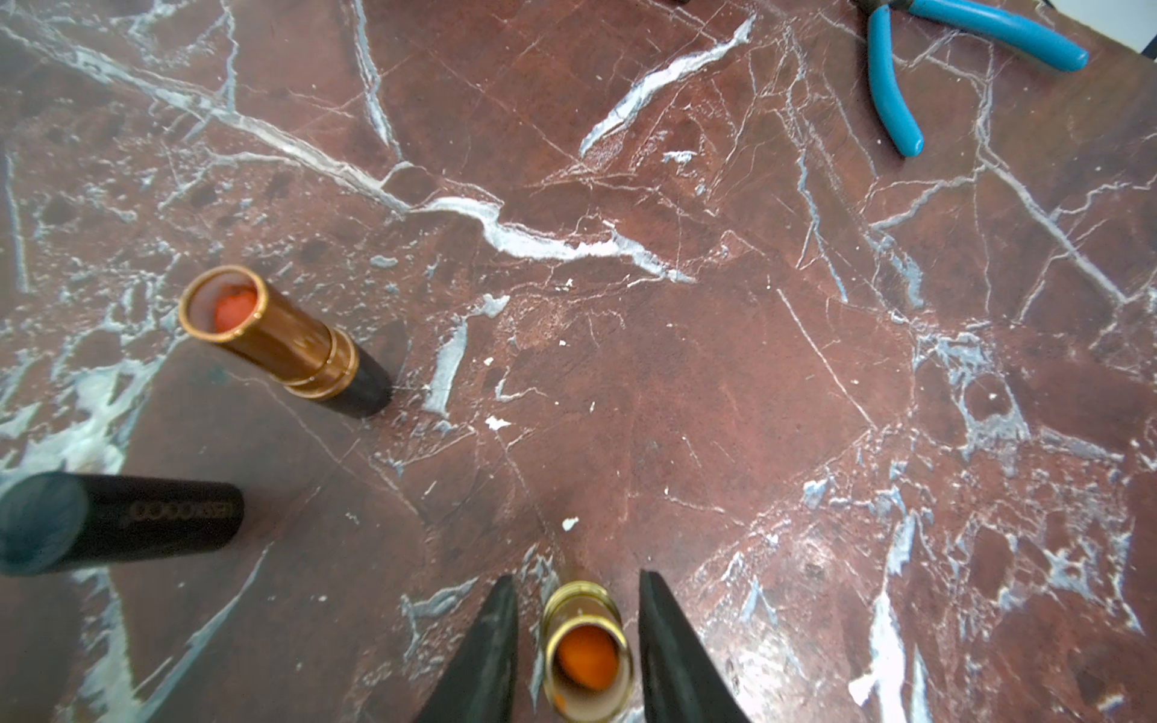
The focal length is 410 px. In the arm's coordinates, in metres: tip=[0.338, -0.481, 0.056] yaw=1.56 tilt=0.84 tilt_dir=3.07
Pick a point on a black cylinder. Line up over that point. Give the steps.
Black cylinder: pixel (190, 525)
Going straight down, the gripper lands at: (578, 588)
Gap right in the image ≈ -0.106 m
Gap up in the image ≈ 0.014 m
Image right, in the arm's axes = (cos(yaw), sin(yaw)) = (cos(1.56), sin(1.56)) = (0.011, 1.000)
Image up, in the arm's axes = (-sin(yaw), cos(yaw)) = (-1.000, 0.011)
Move = gap right · image right + gap up · image up = -0.106 · (0.011, 1.000) + 0.014 · (-1.000, 0.011) = (-0.015, -0.106) m
New position = tip + move = (0.338, -0.481) + (-0.015, -0.106) = (0.323, -0.587) m
Length of the move = √((-0.015)² + (-0.106)²) = 0.107 m
Lined up already (within 0.02 m)? 0.107 ≥ 0.02, so no
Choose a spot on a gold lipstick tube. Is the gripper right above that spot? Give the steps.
Gold lipstick tube: pixel (307, 352)
Going straight down, the gripper lands at: (578, 588)
Gap right in the image ≈ -0.067 m
Gap up in the image ≈ 0.050 m
Image right, in the arm's axes = (cos(yaw), sin(yaw)) = (cos(1.56), sin(1.56)) = (0.011, 1.000)
Image up, in the arm's axes = (-sin(yaw), cos(yaw)) = (-1.000, 0.011)
Move = gap right · image right + gap up · image up = -0.067 · (0.011, 1.000) + 0.050 · (-1.000, 0.011) = (-0.051, -0.066) m
New position = tip + move = (0.338, -0.481) + (-0.051, -0.066) = (0.287, -0.547) m
Length of the move = √((-0.051)² + (-0.066)²) = 0.083 m
Lined up (within 0.02 m)? 0.083 ≥ 0.02, so no
